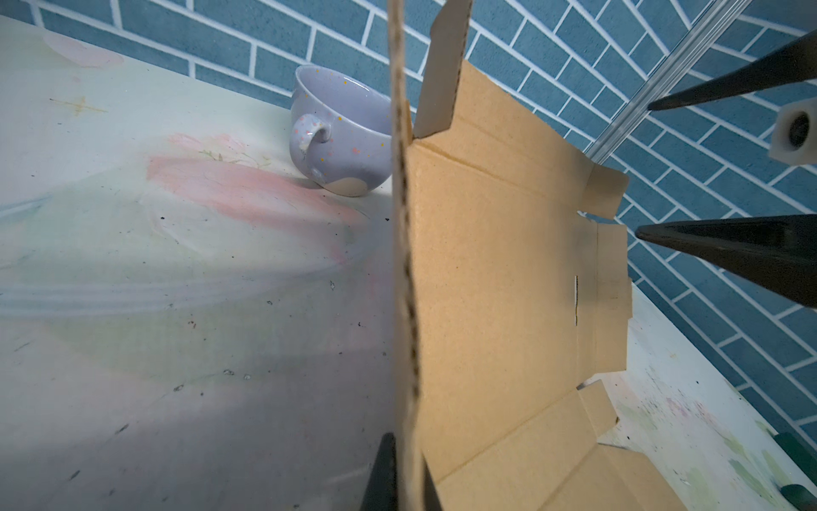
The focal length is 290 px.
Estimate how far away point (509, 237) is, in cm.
17.7
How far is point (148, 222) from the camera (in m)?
0.19
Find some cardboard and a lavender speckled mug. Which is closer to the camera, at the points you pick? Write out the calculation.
Cardboard: pixel (515, 299), depth ≈ 18.0 cm
Lavender speckled mug: pixel (321, 107), depth ≈ 23.0 cm
Depths: 18.0 < 23.0
Answer: cardboard
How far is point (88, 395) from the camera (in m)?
0.12
